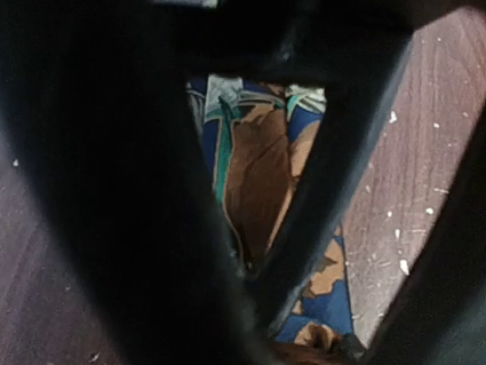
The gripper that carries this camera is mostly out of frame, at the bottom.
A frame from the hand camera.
> Quick one: fingertip distance to the patterned cloth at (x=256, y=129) (cm)? Format: JSON
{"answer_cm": 7.8}
